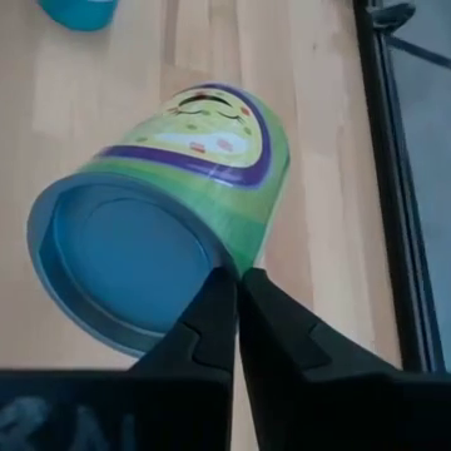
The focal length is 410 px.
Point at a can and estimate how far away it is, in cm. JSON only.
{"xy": [108, 244], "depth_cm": 12.9}
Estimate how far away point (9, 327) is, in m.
0.25
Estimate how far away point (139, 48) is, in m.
0.33
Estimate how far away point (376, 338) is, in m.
0.37
